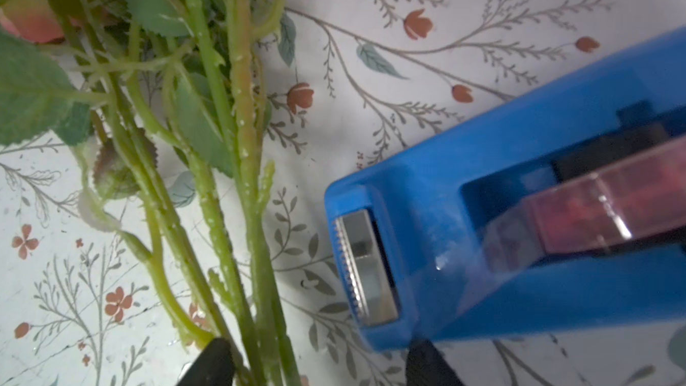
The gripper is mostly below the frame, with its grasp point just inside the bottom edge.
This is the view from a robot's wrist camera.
Question: From the wrist camera, does the blue tape dispenser at x=616, y=201 show up left or right of the gripper?
Answer: Right for the blue tape dispenser at x=616, y=201.

